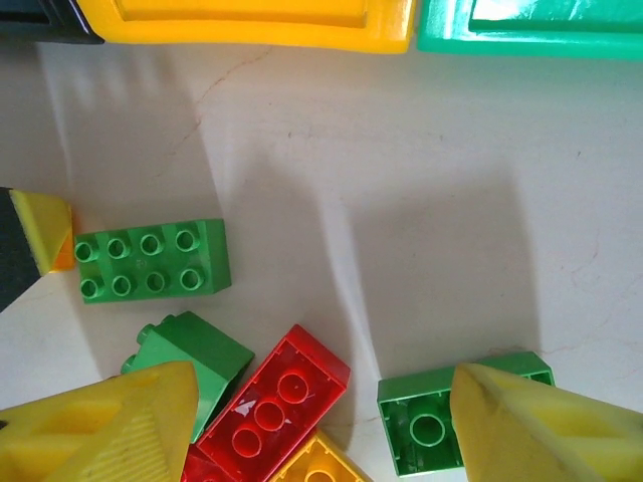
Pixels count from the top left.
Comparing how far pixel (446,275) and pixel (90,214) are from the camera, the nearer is pixel (446,275).
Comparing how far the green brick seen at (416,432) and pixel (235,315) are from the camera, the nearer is the green brick seen at (416,432).
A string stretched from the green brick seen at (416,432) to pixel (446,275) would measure 6 centimeters.
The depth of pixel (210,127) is 18 centimeters.
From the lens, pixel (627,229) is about 15 centimeters away.
